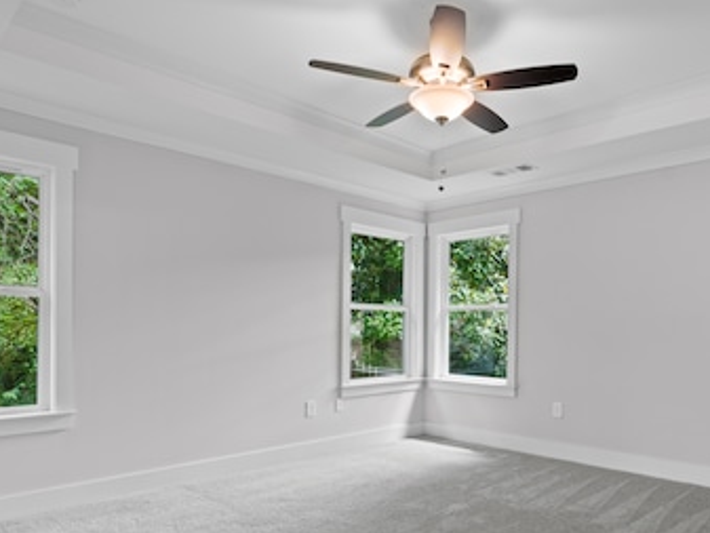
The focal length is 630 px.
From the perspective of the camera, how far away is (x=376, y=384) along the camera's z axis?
18.9 feet

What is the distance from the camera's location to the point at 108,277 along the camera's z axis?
13.7 ft

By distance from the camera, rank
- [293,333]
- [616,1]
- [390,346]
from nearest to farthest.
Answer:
[616,1]
[293,333]
[390,346]

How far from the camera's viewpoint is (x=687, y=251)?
4355mm

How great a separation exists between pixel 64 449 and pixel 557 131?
390cm

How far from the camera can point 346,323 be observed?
18.2 feet

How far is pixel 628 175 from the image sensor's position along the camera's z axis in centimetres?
475

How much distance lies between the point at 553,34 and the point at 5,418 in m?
3.65

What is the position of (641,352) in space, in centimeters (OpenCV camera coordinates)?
(220, 66, 456)

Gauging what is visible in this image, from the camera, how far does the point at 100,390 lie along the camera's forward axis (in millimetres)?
4088

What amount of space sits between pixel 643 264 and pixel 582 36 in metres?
2.04

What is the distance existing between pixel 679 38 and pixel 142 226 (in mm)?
3410

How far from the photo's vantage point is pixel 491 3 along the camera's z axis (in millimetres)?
3023

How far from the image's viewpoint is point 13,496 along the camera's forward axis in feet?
12.1

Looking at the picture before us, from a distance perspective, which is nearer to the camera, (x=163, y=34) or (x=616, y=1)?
(x=616, y=1)

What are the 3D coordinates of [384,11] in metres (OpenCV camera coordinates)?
(0.16, -1.21, 3.15)

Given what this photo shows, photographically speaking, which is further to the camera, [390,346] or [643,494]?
[390,346]

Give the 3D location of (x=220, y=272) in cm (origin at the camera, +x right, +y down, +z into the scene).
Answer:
(-97, 6, 474)

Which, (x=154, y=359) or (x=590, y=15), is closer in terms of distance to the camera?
(x=590, y=15)

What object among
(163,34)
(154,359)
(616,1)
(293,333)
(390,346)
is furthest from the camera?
(390,346)

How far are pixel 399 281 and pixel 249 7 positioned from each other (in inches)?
138

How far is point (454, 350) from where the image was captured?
621cm

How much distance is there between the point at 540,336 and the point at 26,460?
3.86 meters
